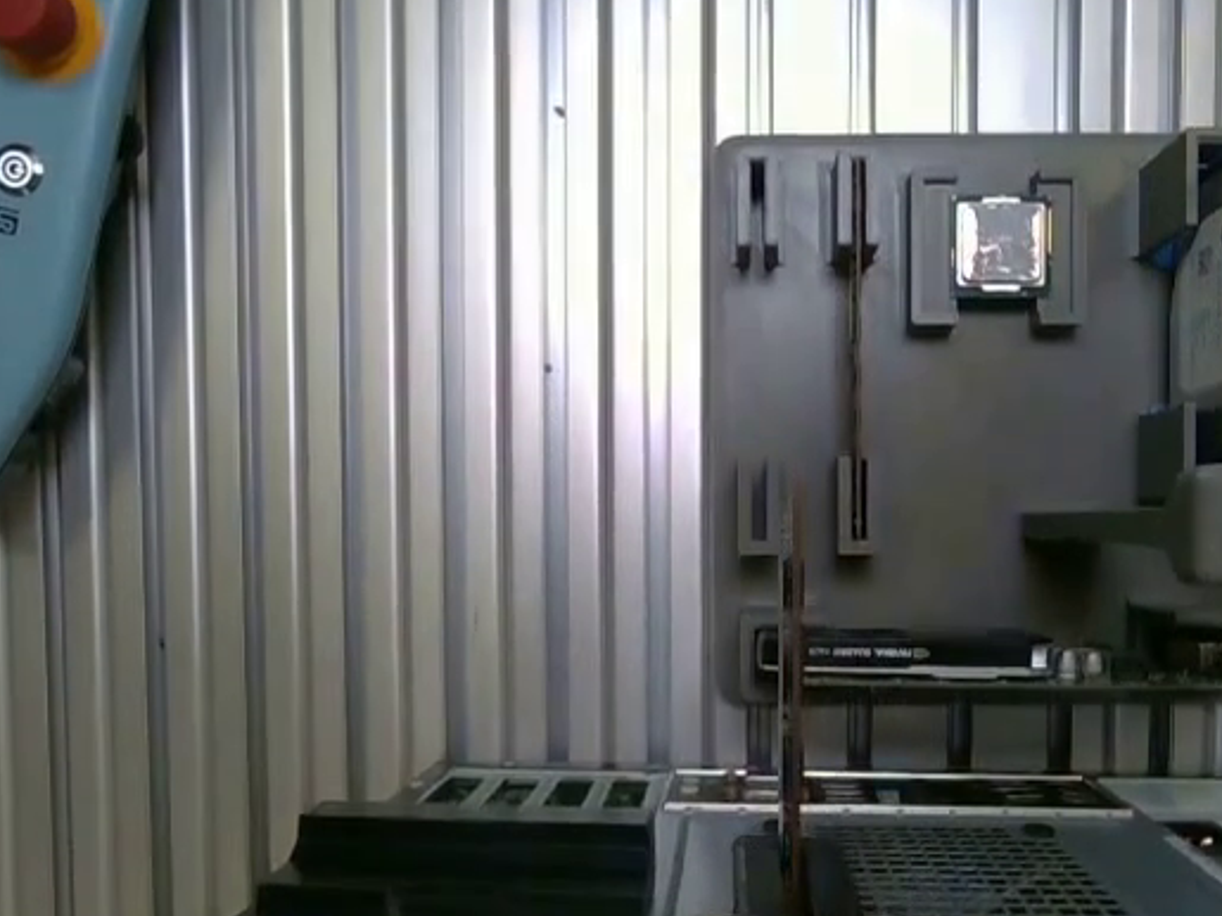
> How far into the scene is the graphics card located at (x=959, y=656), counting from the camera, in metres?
It's roughly 0.285 m from the lens.
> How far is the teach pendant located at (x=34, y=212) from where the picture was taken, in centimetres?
32.0 cm, roughly.
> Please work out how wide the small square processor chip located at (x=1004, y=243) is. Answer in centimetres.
It's about 3.5 cm across.
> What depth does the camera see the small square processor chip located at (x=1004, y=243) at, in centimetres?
I'd say 33.8 cm.
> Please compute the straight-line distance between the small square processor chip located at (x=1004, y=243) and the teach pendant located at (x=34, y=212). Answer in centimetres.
That's roughly 34.0 cm.
